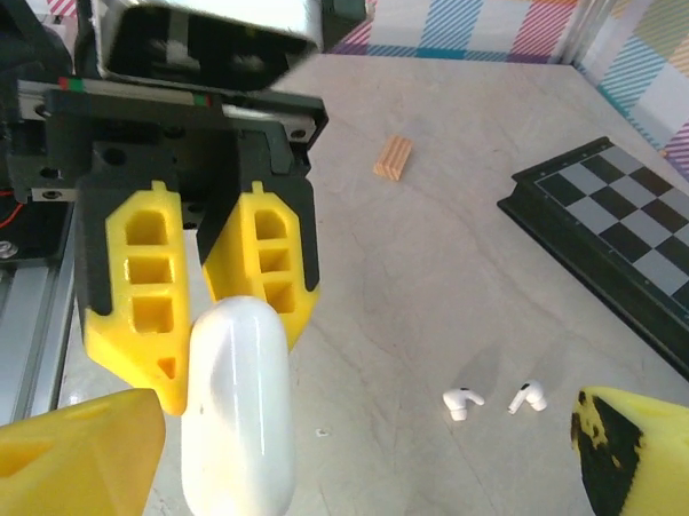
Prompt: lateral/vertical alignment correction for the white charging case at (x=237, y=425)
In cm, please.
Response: 3.0 left, 1.2 down

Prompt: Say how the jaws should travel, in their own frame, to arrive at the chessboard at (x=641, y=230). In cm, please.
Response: 27.4 right, 11.1 down, 33.5 forward

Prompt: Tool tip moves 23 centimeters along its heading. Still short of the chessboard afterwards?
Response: Yes.

